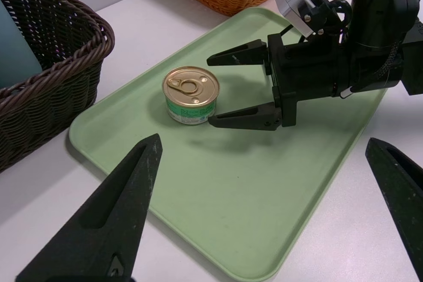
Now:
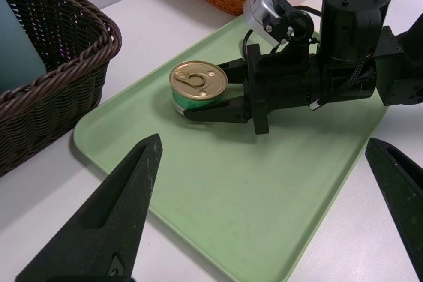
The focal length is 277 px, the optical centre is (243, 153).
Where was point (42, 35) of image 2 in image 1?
[38, 36]
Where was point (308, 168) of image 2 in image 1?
[299, 163]
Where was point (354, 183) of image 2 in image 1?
[344, 177]
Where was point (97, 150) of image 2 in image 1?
[92, 147]
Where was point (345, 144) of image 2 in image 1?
[336, 139]
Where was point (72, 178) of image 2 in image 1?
[68, 175]
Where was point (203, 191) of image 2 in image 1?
[196, 186]
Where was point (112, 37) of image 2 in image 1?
[105, 37]
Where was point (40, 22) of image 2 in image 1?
[36, 23]
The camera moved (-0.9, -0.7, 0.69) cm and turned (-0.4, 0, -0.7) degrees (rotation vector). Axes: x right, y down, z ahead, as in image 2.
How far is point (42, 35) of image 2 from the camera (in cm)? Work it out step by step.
In image 1: (38, 36)
Lens distortion: small
With the camera's turn undone = (38, 36) rotated by (0.4, 0, 0.7) degrees = (39, 31)
Shift in y = 31 - 35 = -4 px, too small to triangulate
Estimated depth ≈ 31.8 cm
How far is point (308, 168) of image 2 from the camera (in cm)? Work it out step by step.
In image 1: (299, 163)
Lens distortion: small
With the camera's turn undone = (299, 163) rotated by (0.4, 0, 0.7) degrees = (299, 162)
Shift in x = 299 - 308 = -9 px, too small to triangulate
Estimated depth ≈ 32.1 cm
